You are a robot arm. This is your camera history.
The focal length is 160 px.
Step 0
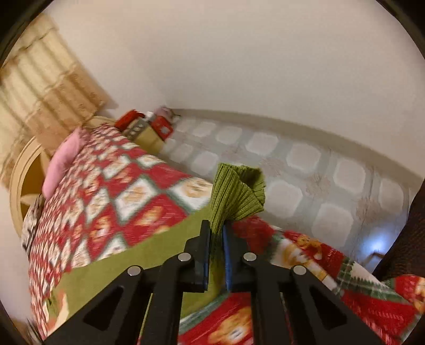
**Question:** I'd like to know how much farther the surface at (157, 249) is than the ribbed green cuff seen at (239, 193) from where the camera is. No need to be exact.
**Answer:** 7 cm.

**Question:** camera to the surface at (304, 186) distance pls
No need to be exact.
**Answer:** 77 cm.

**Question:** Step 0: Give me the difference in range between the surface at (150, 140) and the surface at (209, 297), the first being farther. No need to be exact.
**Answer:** 126 cm.

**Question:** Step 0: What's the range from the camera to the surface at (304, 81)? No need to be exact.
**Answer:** 61 cm.

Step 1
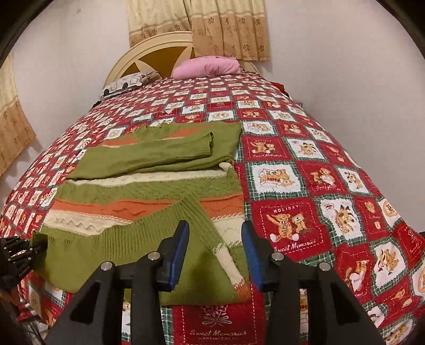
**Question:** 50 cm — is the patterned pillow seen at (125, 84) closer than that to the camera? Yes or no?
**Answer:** No.

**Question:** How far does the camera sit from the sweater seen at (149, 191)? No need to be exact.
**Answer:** 24 cm.

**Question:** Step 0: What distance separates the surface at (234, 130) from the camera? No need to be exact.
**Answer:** 124 cm.

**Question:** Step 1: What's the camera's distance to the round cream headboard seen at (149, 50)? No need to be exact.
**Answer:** 123 cm.

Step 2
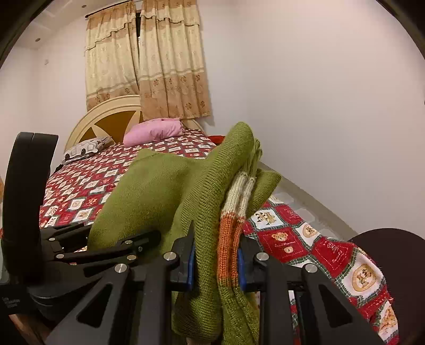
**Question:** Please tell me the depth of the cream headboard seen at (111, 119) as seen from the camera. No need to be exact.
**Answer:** 153 cm.

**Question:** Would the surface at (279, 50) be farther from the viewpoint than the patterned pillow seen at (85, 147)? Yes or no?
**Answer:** No.

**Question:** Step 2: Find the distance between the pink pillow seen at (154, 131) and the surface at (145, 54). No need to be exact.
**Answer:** 105 cm.

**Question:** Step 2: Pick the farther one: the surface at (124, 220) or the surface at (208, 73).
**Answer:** The surface at (208, 73).

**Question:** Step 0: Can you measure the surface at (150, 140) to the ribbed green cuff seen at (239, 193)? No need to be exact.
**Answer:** 146 cm.

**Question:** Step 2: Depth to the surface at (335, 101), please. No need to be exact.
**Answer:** 75 cm.

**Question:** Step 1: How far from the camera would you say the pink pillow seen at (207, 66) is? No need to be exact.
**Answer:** 103 cm.

